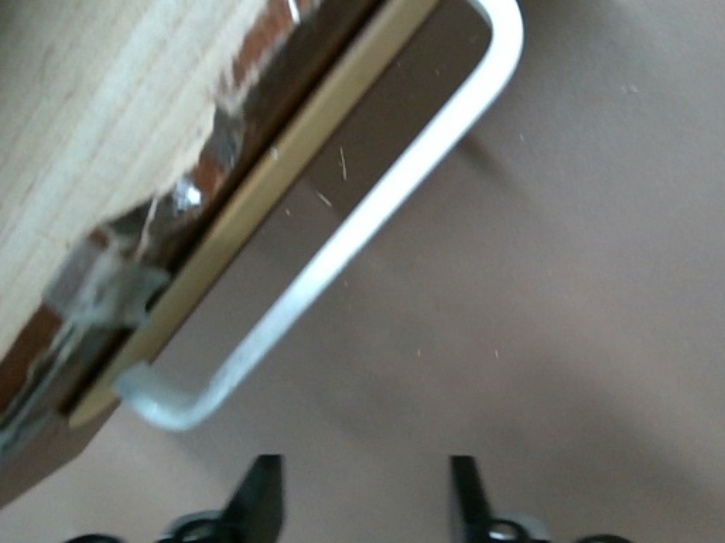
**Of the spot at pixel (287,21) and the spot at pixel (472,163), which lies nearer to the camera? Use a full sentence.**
Of the spot at pixel (287,21) and the spot at pixel (472,163), the lower depth value goes to the spot at pixel (287,21).

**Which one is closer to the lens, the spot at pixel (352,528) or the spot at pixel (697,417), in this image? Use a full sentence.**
From the camera's viewpoint, the closer of the spot at pixel (352,528) and the spot at pixel (697,417) is the spot at pixel (697,417).

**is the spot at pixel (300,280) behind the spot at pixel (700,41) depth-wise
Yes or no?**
No

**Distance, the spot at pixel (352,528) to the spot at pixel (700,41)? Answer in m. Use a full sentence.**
A straight line from the spot at pixel (352,528) to the spot at pixel (700,41) would be 0.33 m long.

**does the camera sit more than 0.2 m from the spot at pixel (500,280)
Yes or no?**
Yes

